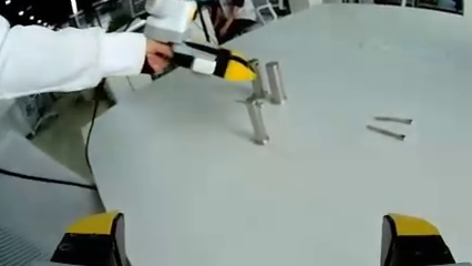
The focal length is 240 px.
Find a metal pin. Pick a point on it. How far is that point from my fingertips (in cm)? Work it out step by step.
Where the fingertips would meet: pixel (248, 222), depth ≈ 12.5 cm
Metal pin: pixel (275, 80), depth ≈ 34.3 cm
Ahead = object depth − fingertip depth = 34.3 − 12.5 = 21.8 cm
Right of the fingertips ≈ 4.6 cm
Down from the fingertips ≈ -11.2 cm
Total distance = √(ahead² + right² + down²) = √(21.8² + 4.6² + (-11.2)²) = 24.9 cm
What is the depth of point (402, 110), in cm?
26.8
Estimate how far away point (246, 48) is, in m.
0.659
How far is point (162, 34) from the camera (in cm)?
31.3
